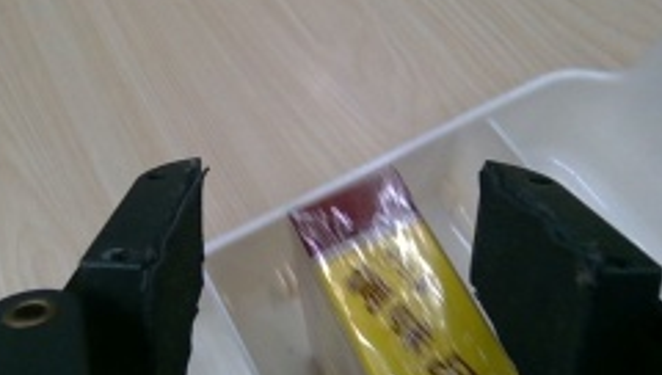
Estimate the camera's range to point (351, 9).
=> 30.6 cm
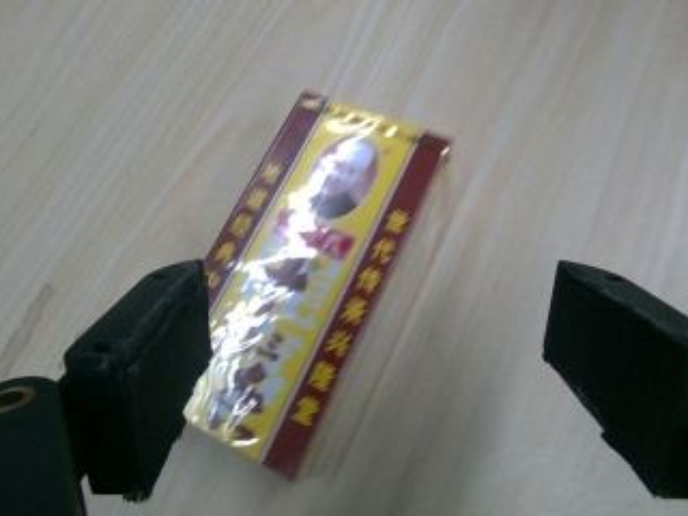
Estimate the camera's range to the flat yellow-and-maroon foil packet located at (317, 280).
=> 15.0 cm
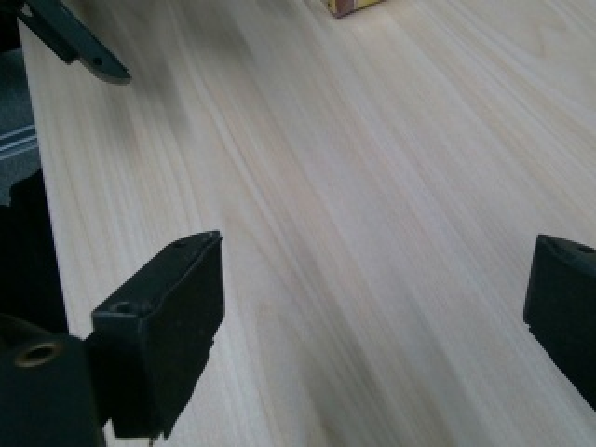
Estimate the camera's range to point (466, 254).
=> 14.8 cm
